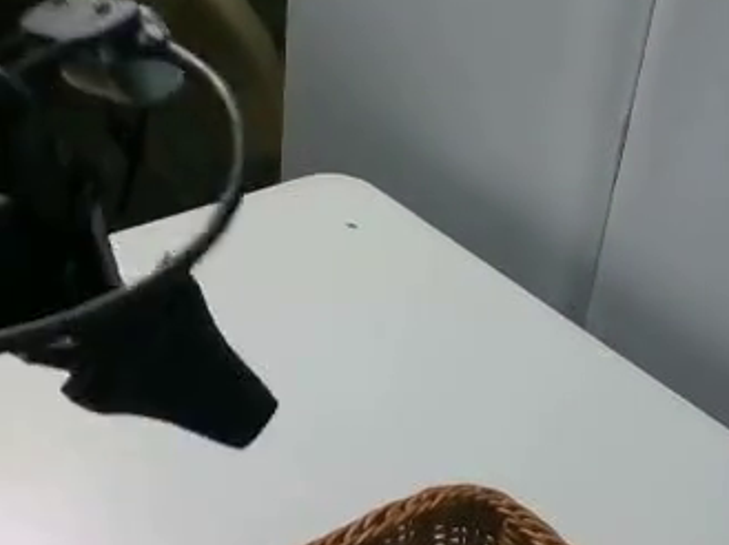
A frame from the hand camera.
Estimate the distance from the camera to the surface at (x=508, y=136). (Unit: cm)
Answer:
approx. 105.5 cm
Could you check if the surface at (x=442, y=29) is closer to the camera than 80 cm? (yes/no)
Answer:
no
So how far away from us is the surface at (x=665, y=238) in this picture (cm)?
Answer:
approx. 94.5 cm
